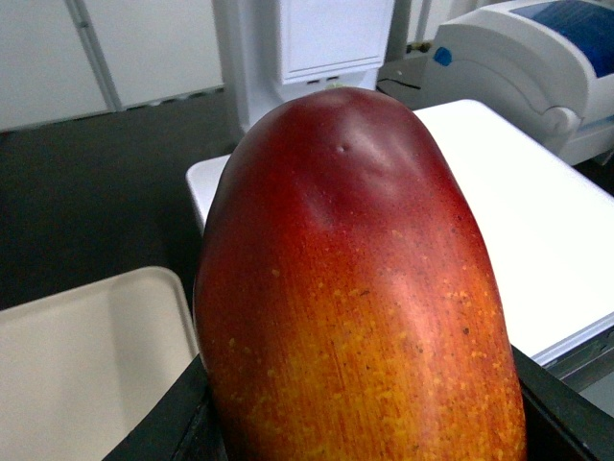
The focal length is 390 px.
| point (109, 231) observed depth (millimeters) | 412 |
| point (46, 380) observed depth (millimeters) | 303 |
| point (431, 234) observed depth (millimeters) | 66 |
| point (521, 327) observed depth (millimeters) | 258 |
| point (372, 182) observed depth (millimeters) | 69 |
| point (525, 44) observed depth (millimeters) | 411 |
